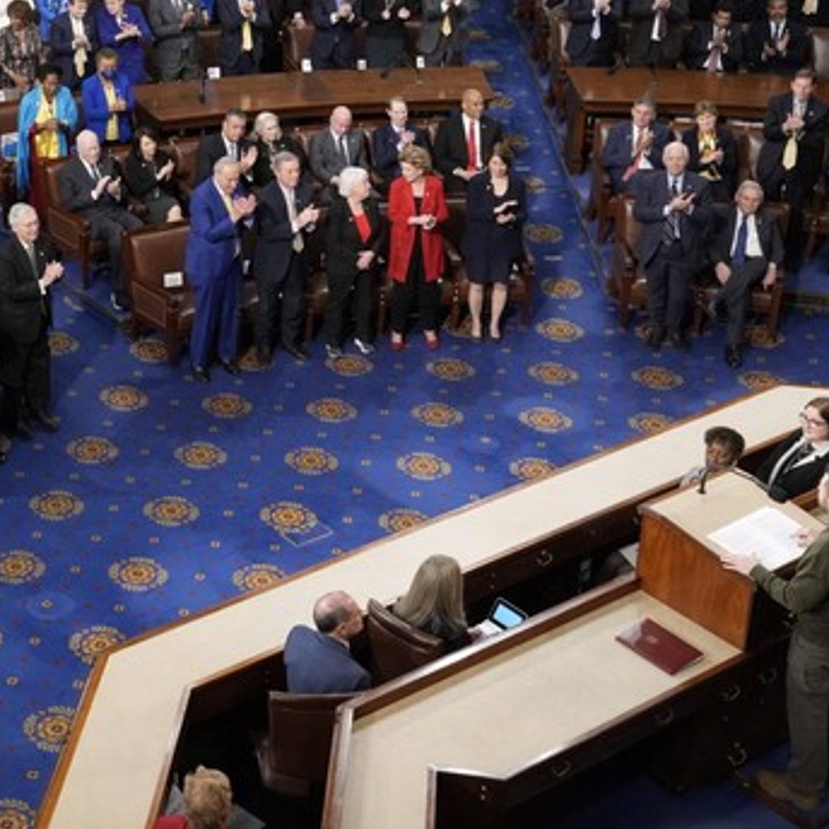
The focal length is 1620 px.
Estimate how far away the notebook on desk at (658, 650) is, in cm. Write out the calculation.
Endpoints: (626, 626), (691, 667)
Actual size ~ 31.0 cm
Size in the image = sqrt((691 - 626)**2 + (667 - 626)**2) = 77 px
Distance = focal length * actual size / size in the image = 1620 * 31.0 / 77 = 652.2 cm
